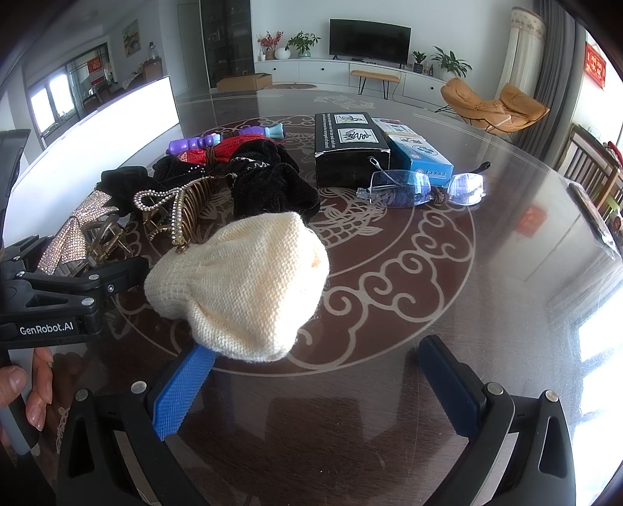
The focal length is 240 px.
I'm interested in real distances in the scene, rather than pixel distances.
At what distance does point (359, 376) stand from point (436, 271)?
3.38 inches

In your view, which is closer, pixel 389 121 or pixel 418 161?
pixel 418 161

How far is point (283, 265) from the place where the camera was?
3.51 inches

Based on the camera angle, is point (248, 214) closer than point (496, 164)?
Yes

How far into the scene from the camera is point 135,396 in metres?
0.06

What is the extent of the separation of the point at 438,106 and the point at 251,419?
285.3 cm

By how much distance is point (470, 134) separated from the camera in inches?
13.23

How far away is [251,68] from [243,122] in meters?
3.13

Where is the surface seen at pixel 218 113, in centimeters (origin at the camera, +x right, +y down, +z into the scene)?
(-18.0, -28.6, 35.8)

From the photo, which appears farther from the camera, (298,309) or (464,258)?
(464,258)

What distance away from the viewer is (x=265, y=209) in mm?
158

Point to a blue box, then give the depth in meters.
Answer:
[421, 156], 0.175 meters

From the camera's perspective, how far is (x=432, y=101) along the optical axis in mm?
1873

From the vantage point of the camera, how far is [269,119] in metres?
0.32

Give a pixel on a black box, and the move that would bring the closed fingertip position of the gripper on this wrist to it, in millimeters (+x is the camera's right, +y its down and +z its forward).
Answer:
[351, 148], offset (27, -128, 39)

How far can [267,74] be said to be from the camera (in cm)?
214.8

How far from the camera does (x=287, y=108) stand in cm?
35.2

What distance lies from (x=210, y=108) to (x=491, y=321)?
57.7 centimetres

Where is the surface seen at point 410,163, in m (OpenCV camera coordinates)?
(0.077, -0.083, 0.169)
